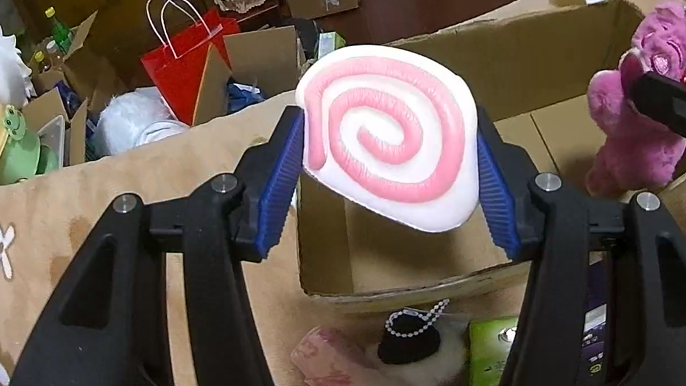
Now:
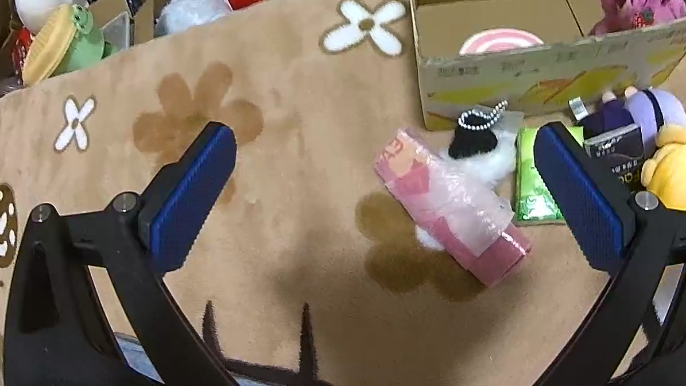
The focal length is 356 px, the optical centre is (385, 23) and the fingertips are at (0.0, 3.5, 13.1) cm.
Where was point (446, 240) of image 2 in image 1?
out of view
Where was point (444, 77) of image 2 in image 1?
[343, 309]
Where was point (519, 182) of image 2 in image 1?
[471, 382]
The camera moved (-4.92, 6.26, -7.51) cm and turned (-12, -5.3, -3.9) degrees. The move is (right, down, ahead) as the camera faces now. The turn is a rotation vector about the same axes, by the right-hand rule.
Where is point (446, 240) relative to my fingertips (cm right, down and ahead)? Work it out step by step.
In image 1: out of view, so can't triangulate
Depth: about 20.9 cm
Right of the camera: about 4.2 cm
Down from the camera: about 15.0 cm
From the fingertips = (right, down, depth) - fingertips = (4.2, 15.0, 20.9) - (0.0, 3.5, 13.1) = (4.2, 11.5, 7.8) cm
Would closing now pinch that exact spot? no
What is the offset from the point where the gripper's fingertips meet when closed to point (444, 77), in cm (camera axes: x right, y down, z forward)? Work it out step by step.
In image 1: (343, 309)
Lens distortion: too large to triangulate
Depth: about 21.7 cm
Right of the camera = (x - centre x) * depth / focal length = (444 - 385) * 21.7 / 356 = 3.6 cm
Down from the camera = (y - centre y) * depth / focal length = (77 - 23) * 21.7 / 356 = 3.3 cm
From the fingertips = (right, down, depth) - fingertips = (3.6, 3.3, 21.7) - (0.0, 3.5, 13.1) = (3.6, -0.2, 8.6) cm
Would closing now pinch that exact spot? no
